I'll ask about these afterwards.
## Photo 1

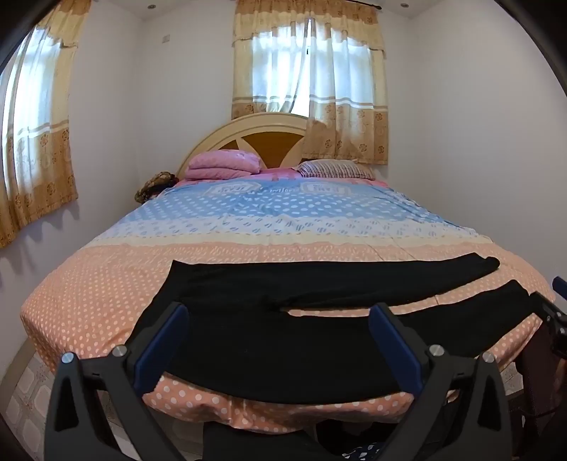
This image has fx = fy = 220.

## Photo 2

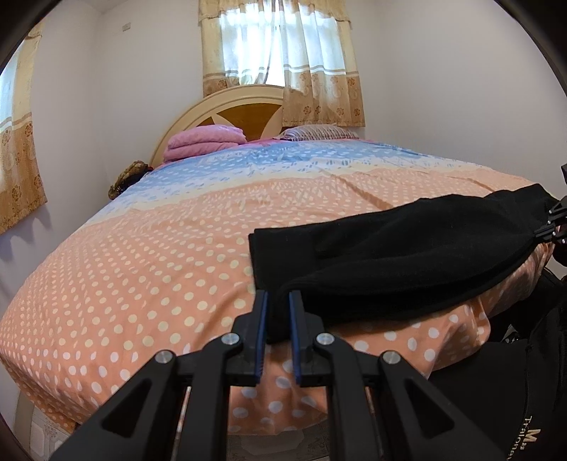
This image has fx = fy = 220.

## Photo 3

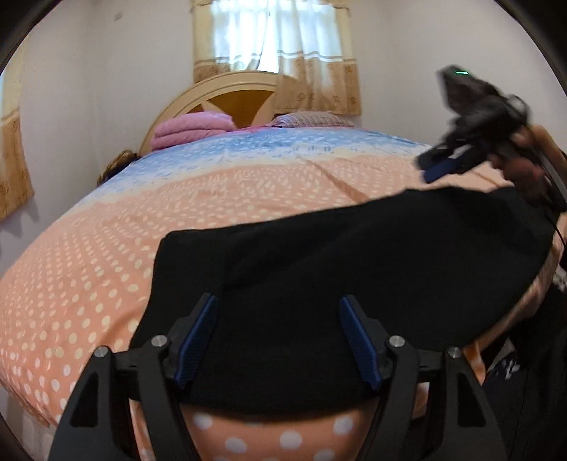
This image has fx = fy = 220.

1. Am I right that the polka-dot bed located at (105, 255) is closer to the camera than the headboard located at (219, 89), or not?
Yes.
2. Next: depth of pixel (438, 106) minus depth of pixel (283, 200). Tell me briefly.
Roughly 0.917 m farther from the camera.
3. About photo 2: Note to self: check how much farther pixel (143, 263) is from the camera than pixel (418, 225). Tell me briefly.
By about 0.038 m.
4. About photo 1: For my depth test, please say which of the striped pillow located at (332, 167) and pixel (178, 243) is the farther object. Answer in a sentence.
That would be the striped pillow located at (332, 167).
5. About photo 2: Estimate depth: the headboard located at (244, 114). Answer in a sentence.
Its depth is about 1.617 m.
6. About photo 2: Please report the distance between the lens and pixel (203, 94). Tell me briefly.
Approximately 1.497 m.
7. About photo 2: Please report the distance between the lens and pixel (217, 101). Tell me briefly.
Around 1.516 m.
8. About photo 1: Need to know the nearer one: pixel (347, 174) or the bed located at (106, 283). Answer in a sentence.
The bed located at (106, 283) sits closer.
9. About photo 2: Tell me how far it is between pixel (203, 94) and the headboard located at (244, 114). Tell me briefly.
Straight line: 0.428 m.
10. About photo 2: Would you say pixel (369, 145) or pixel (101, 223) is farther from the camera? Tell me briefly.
Pixel (369, 145), I'd say.
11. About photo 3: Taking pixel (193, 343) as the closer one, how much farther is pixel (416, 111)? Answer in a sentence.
It's 1.397 m deeper.
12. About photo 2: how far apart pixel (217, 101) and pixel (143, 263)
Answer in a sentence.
That's roughly 1.813 m.
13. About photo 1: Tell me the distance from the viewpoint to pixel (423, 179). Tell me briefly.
About 1.901 m.
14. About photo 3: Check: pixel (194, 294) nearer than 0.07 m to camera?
No.
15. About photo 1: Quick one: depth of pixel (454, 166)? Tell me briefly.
Approximately 1.348 m.
